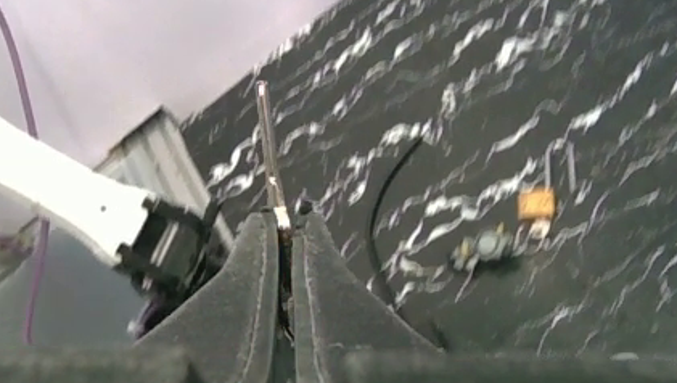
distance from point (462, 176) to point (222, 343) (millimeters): 616
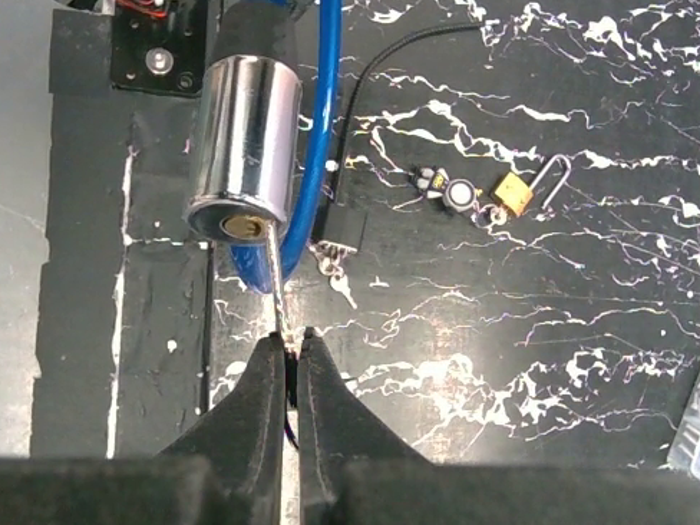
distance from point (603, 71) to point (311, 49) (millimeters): 280
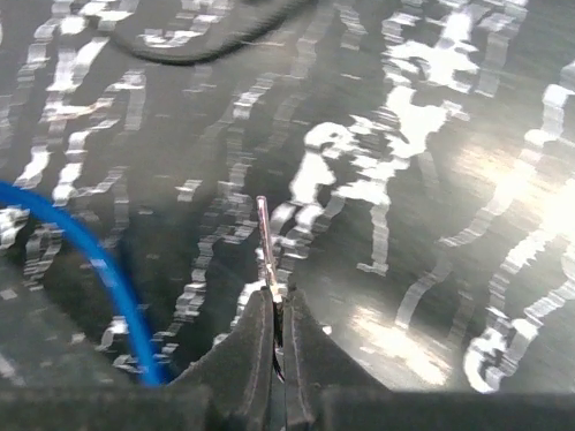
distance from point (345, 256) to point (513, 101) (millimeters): 121
